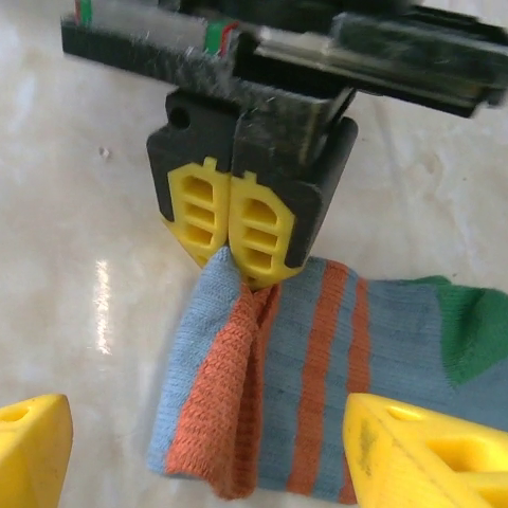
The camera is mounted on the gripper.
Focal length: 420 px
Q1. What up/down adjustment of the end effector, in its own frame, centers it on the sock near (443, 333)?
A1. 3.4 centimetres down.

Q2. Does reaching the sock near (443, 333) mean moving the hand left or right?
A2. Right.

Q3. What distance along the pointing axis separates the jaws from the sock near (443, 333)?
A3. 7.7 centimetres.

